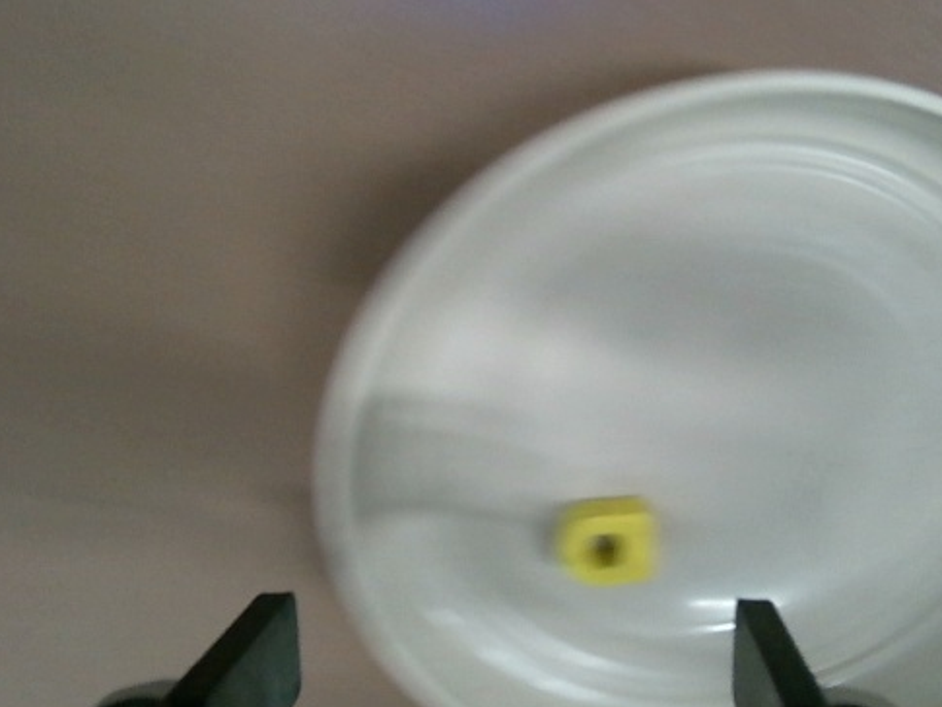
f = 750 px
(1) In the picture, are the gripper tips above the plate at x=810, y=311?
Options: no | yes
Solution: no
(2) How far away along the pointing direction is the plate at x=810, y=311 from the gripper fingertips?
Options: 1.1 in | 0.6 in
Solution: 1.1 in
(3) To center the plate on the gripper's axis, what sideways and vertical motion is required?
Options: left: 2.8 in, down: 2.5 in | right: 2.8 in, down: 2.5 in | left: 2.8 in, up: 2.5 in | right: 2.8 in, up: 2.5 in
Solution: right: 2.8 in, up: 2.5 in
